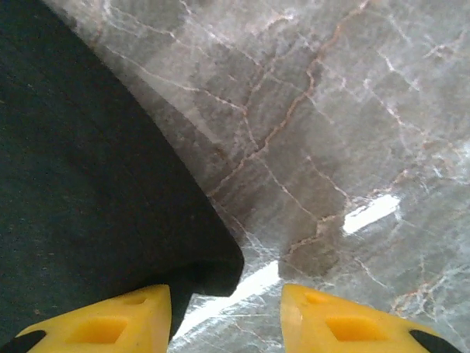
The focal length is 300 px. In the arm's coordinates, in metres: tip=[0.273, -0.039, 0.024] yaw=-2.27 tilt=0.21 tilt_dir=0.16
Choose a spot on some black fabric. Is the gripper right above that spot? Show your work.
Black fabric: at (91, 213)
Where the gripper would land: (230, 279)
Offset right in the picture ≈ -0.046 m
Offset up in the picture ≈ 0.023 m
Picture right, in the arm's axes = (cos(yaw), sin(yaw)) = (cos(-2.27), sin(-2.27)) = (-0.644, -0.765)
Picture up, in the arm's axes = (-sin(yaw), cos(yaw)) = (0.765, -0.644)
Move = offset right × picture right + offset up × picture up = -0.046 × (-0.644, -0.765) + 0.023 × (0.765, -0.644) = (0.047, 0.020) m
Target = tip + move = (0.273, -0.039) + (0.047, 0.020) = (0.320, -0.019) m
Length of the move = √(0.047² + 0.020²) = 0.051 m
Lined up (within 0.02 m)? 0.051 ≥ 0.02, so no
